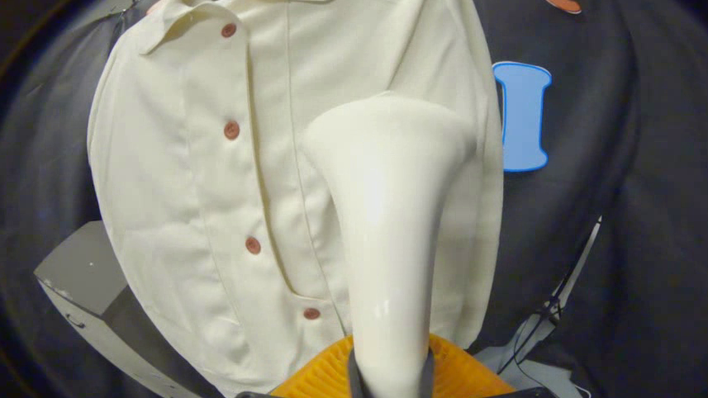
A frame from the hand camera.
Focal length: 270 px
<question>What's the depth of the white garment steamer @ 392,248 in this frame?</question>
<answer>Estimated at 9.9 cm.</answer>
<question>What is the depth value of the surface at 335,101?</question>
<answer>Estimated at 17.2 cm.</answer>
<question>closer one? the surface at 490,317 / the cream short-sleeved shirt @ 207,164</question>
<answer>the cream short-sleeved shirt @ 207,164</answer>
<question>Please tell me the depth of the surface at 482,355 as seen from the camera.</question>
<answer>99.2 cm, roughly.</answer>
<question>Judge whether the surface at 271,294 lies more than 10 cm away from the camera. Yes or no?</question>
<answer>Yes</answer>
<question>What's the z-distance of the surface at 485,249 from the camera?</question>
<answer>The surface at 485,249 sits about 24.5 cm away.</answer>
